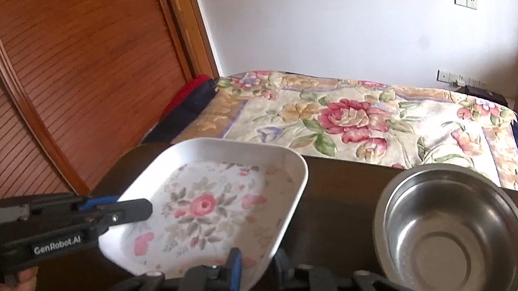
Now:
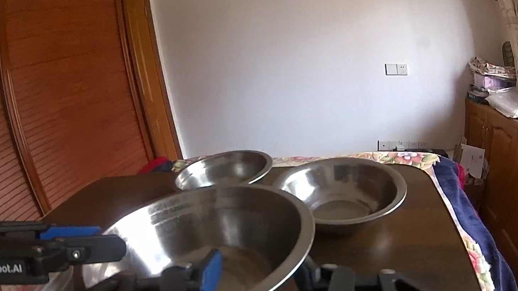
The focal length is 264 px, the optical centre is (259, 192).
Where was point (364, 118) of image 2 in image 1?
[427, 44]
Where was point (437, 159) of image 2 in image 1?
[514, 118]
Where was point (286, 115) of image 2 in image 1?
[340, 28]
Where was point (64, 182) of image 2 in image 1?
[81, 128]
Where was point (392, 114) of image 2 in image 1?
[456, 46]
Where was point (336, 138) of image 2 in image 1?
[394, 60]
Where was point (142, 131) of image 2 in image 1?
[175, 47]
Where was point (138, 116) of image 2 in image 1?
[170, 31]
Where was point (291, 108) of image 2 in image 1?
[346, 21]
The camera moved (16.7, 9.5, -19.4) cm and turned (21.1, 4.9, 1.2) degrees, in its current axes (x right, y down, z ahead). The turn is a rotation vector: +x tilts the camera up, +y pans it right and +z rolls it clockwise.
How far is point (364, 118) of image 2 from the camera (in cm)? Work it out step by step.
Same point in image 1: (427, 44)
Lens distortion: too large to triangulate
Depth by eye ≈ 177.0 cm
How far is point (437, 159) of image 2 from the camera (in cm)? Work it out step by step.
Same point in image 1: (514, 118)
Lens distortion: too large to triangulate
Depth by eye ≈ 99.8 cm
